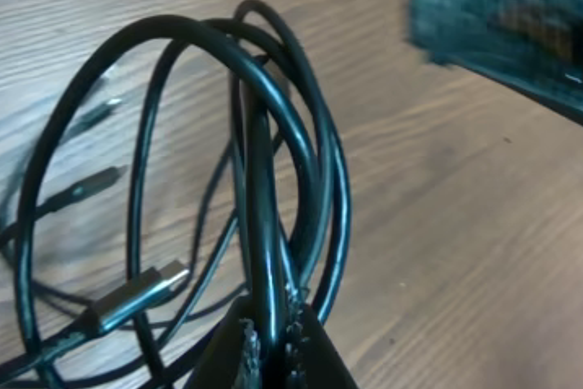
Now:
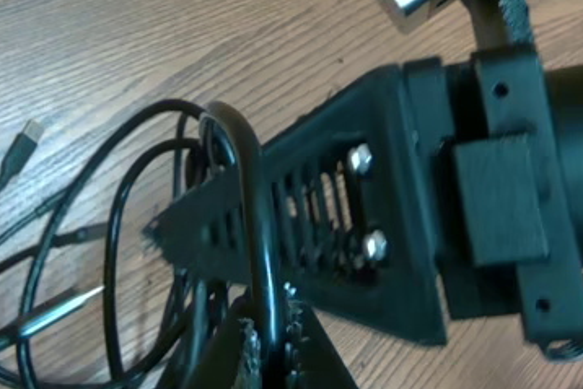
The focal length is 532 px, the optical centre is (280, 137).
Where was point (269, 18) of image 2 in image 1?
out of view
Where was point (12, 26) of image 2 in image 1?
out of view
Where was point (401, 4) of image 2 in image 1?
moved
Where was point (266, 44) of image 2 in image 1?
[335, 14]
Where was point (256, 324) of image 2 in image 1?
on the gripper
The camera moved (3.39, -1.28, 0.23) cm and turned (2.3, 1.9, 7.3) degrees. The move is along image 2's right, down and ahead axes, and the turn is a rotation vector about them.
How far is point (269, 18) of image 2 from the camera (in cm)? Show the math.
Match in image 1: out of view, so can't triangulate
Depth by eye ≈ 49.9 cm
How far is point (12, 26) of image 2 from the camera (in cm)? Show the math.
Match in image 1: out of view, so can't triangulate
Depth by eye ≈ 39.2 cm
